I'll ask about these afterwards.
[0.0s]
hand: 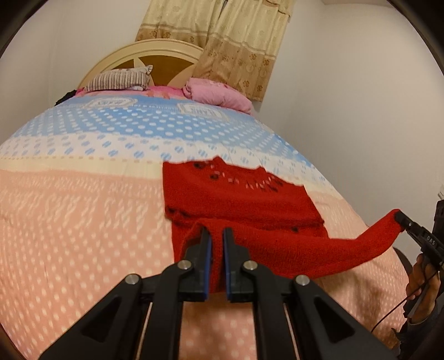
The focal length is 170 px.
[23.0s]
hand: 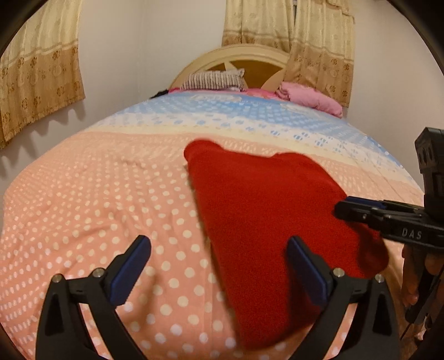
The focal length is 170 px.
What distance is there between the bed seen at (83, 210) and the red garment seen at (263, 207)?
24.3 cm.

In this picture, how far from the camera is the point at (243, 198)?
16.5 cm.

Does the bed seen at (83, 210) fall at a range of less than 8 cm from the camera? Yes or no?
No.

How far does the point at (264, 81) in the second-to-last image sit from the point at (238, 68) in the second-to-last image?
35.1 cm.

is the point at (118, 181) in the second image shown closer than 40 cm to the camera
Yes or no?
Yes.

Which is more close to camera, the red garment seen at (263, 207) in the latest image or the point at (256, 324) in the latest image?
The point at (256, 324) in the latest image.

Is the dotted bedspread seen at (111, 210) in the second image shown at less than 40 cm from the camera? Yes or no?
Yes.

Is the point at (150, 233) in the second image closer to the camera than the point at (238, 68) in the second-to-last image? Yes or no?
Yes.

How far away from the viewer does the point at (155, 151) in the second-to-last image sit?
44.0 cm.

